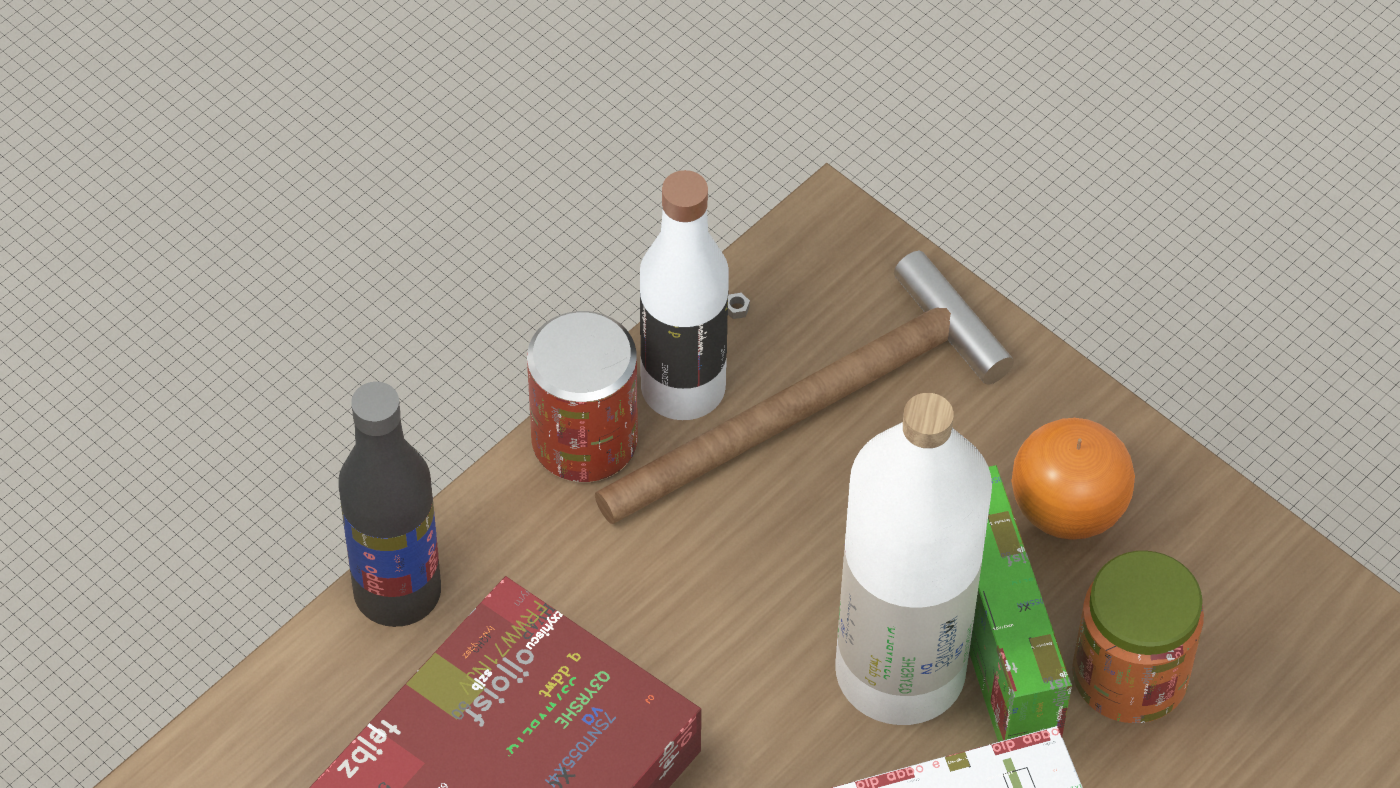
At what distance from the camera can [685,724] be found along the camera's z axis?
237.9 centimetres

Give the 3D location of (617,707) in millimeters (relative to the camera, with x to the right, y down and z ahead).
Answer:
(-53, 203, 2386)

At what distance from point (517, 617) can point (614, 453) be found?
16.2 cm

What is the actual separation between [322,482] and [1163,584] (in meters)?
1.251

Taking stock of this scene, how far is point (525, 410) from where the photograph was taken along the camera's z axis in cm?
349.9

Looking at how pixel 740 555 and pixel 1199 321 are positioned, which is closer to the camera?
pixel 740 555

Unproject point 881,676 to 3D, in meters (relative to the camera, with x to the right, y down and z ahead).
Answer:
(0.118, 0.184, 2.400)

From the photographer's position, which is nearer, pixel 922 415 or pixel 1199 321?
pixel 922 415

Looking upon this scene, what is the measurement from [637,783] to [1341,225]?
4.909 feet

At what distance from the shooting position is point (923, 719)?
2447 millimetres

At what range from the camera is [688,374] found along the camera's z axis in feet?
8.312

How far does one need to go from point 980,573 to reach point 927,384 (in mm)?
225

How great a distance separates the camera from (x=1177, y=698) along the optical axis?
2440mm

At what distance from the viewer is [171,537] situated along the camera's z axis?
11.213ft

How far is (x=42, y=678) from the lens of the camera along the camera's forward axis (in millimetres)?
3334

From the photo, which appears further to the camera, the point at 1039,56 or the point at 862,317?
the point at 1039,56

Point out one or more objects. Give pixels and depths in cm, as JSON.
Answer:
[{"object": "jar", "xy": [1138, 637], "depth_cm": 236.6}, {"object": "nut", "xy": [741, 301], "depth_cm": 263.3}]

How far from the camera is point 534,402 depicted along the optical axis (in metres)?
2.498
